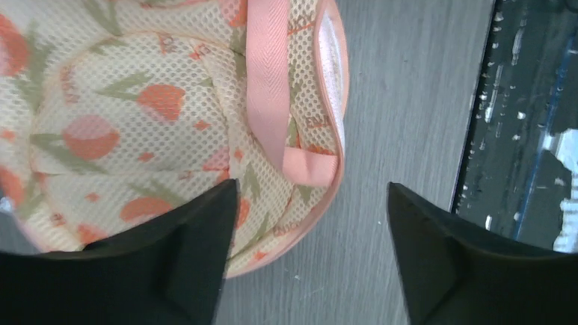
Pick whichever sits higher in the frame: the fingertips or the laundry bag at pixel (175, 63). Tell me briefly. In the frame, the laundry bag at pixel (175, 63) appears higher than the fingertips.
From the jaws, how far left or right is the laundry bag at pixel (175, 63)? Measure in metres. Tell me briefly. Should be 0.068 m to the left.
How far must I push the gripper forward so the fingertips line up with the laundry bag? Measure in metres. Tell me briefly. The laundry bag is 0.054 m ahead.
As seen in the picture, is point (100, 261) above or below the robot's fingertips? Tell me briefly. Point (100, 261) appears below the robot's fingertips in the picture.
